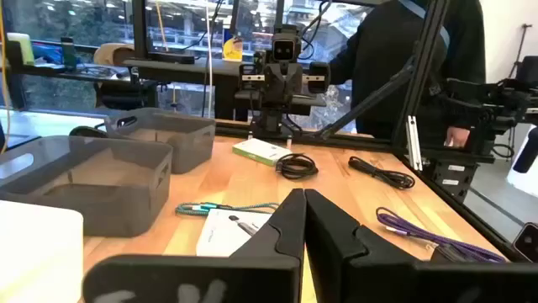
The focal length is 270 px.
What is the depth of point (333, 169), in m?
0.619
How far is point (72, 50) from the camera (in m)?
2.072
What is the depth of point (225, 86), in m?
1.048
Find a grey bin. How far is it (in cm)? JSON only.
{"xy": [146, 124], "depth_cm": 66.4}
